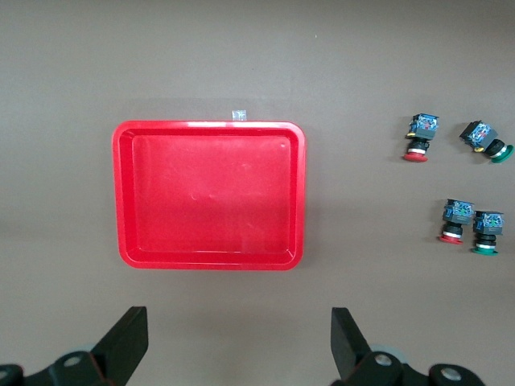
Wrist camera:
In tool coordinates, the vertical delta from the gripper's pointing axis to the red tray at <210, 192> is 1.3 in up.
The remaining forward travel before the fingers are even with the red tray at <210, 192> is 16.0 in.
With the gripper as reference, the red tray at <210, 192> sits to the left.
